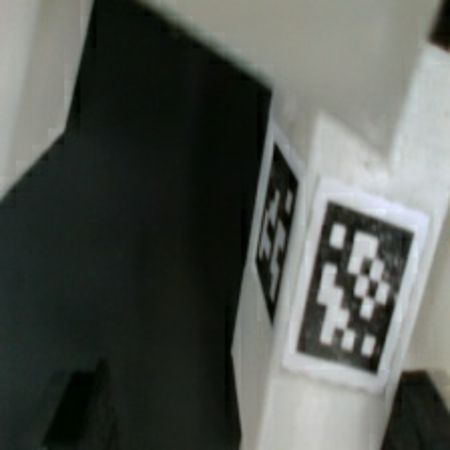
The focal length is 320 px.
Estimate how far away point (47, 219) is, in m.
0.09
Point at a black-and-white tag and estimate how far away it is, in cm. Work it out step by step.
Pixel: (362, 250)
Edges: (304, 274), (408, 298)
Apparent size = √((408 − 304)² + (298 − 274)²) = 107 px
Actual size ≈ 2.3 cm
Depth = focal length × actual size / apparent size = 320 × 2.3 / 107 = 6.9 cm
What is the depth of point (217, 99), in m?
0.09
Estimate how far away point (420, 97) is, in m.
0.06
